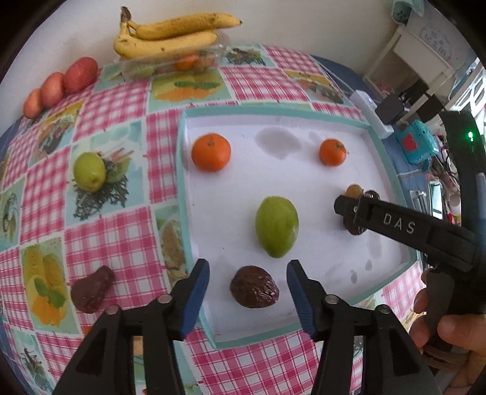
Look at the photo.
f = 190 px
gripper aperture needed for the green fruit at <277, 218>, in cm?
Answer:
3.6
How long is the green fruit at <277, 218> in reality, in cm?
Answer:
5.3
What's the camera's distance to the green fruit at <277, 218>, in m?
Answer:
0.150
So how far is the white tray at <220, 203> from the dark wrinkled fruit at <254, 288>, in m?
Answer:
0.086
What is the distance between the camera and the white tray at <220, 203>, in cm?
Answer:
18.0
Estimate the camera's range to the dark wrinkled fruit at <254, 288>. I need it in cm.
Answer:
13.7
